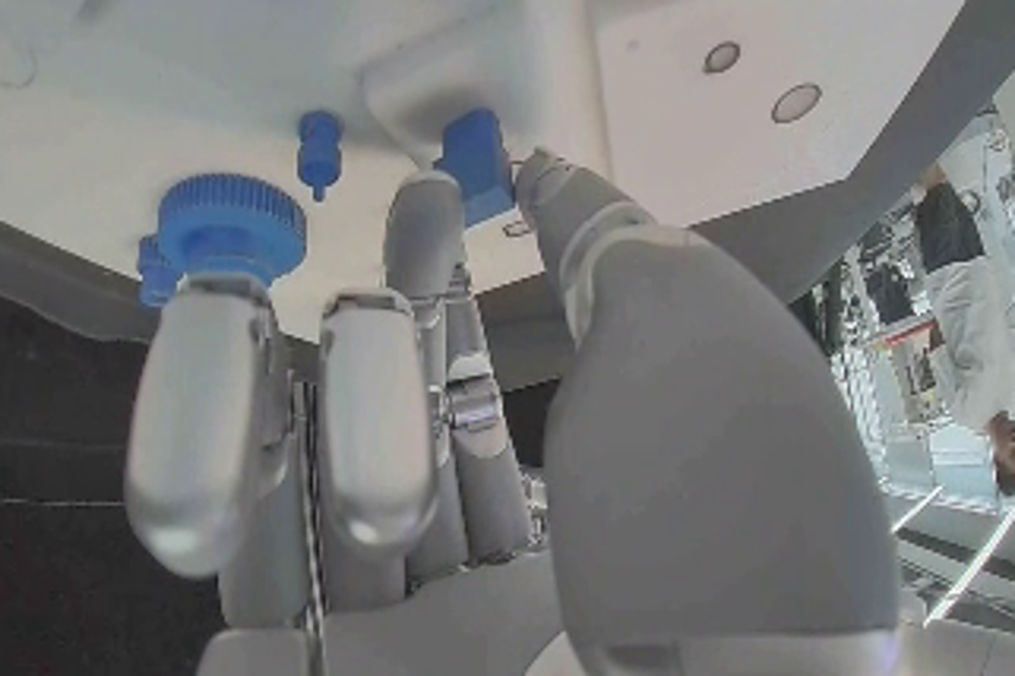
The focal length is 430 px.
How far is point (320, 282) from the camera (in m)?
0.219
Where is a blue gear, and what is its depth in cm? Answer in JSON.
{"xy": [216, 222], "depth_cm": 12.7}
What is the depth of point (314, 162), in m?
0.115
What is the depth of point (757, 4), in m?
0.101
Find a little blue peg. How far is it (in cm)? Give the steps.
Location: (317, 140)
Edges: (319, 112), (319, 200)
Span in the image = 200 - 112 = 88 px
Physical span ~ 2.3 cm
Depth = focal length * physical span / span in the image = 430 * 2.3 / 88 = 11.2 cm
